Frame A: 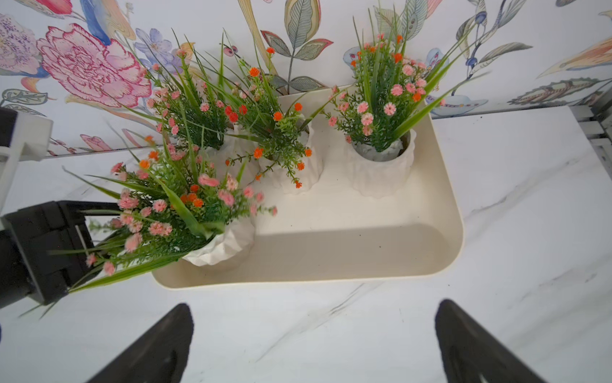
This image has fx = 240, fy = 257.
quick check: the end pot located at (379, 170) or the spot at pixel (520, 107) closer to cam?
end pot located at (379, 170)
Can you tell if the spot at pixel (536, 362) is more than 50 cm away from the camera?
no
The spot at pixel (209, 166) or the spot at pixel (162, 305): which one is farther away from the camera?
spot at pixel (162, 305)
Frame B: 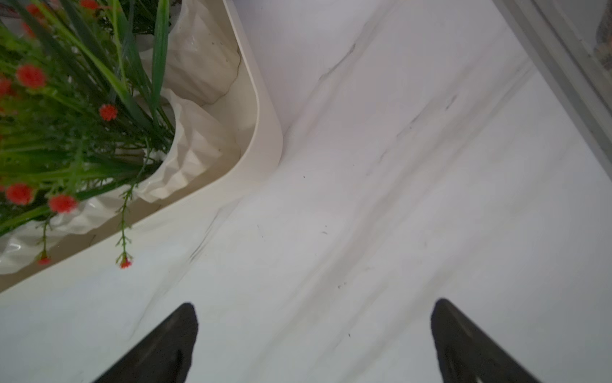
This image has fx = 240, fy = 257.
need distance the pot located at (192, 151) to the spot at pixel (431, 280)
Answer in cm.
21.8
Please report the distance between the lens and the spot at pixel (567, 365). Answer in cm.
17.0
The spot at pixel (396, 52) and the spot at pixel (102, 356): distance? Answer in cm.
42.7
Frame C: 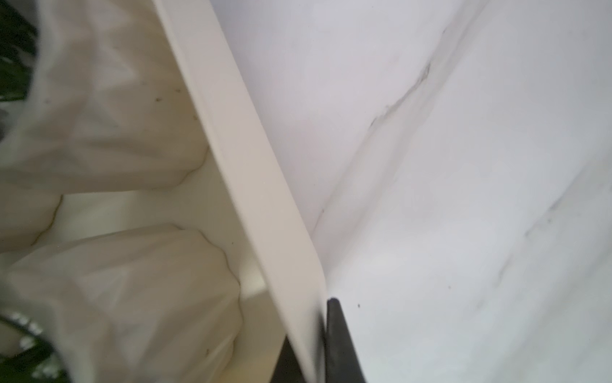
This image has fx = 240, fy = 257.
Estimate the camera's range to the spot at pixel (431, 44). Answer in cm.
13.8
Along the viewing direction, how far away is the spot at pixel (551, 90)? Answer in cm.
12.5
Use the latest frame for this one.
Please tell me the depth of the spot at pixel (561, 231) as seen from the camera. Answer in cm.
11.9
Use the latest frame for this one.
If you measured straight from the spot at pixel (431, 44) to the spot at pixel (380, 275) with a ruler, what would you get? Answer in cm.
12.7
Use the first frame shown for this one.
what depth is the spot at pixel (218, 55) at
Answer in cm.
32.3
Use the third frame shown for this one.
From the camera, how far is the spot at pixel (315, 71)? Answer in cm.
14.9
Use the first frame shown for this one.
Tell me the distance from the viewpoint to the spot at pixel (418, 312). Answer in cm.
28.7
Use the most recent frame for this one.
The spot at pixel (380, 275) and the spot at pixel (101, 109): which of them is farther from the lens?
spot at pixel (380, 275)
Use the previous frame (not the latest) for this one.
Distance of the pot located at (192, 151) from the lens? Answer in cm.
20.0
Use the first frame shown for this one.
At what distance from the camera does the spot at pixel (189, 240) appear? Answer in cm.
26.4
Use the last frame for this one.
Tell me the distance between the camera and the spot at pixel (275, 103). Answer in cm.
15.2
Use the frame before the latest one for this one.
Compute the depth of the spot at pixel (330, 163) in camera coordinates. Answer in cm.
23.5
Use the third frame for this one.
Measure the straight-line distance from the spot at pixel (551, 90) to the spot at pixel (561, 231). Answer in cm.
6.9
